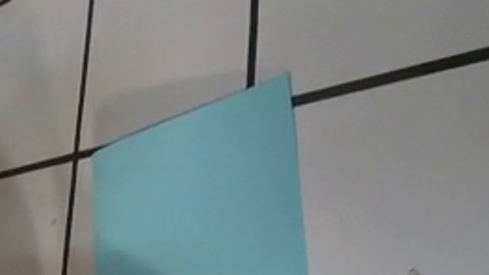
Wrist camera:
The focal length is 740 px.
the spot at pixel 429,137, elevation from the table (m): 0.00
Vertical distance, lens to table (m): 0.18
